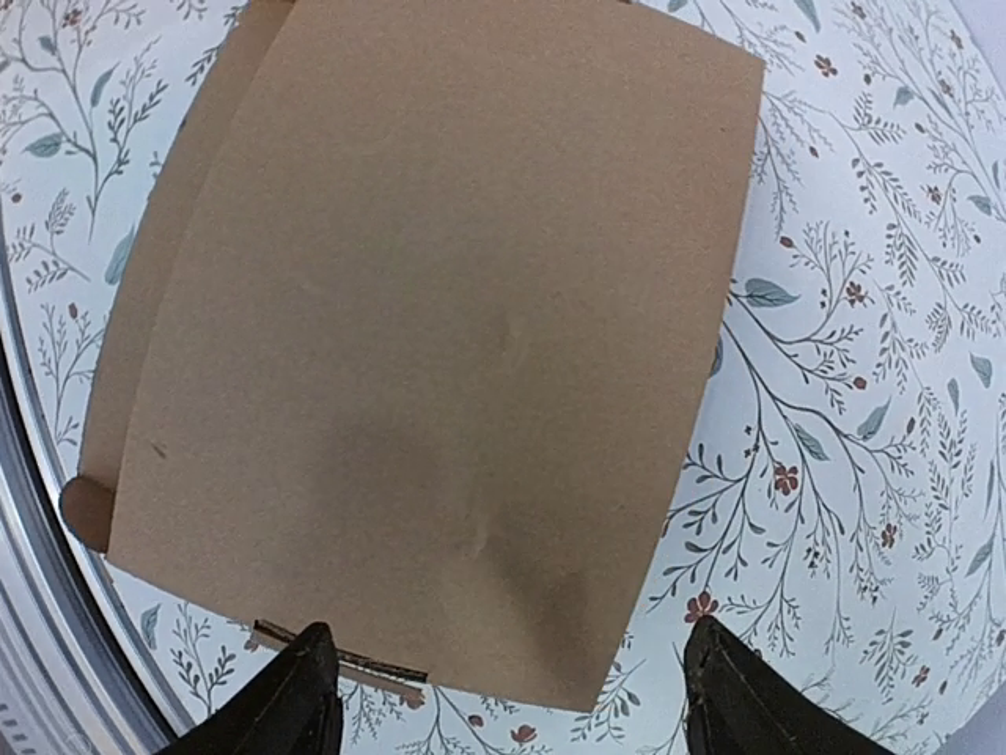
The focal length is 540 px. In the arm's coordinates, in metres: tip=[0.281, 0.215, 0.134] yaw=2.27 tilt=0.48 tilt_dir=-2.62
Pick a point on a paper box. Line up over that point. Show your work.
Paper box: at (403, 368)
Where the gripper would land: (491, 554)
Gap right in the picture ≈ -0.025 m
Gap up in the picture ≈ 0.057 m
Picture right, in the arm's axes = (cos(yaw), sin(yaw)) = (cos(2.27), sin(2.27)) = (-0.644, 0.765)
Picture up, in the arm's axes = (-sin(yaw), cos(yaw)) = (-0.765, -0.644)
Move = gap right × picture right + gap up × picture up = -0.025 × (-0.644, 0.765) + 0.057 × (-0.765, -0.644) = (-0.028, -0.056) m
New position = tip + move = (0.281, 0.215) + (-0.028, -0.056) = (0.253, 0.159) m
Length of the move = √((-0.028)² + (-0.056)²) = 0.063 m
Lined up already (within 0.02 m)? 0.063 ≥ 0.02, so no
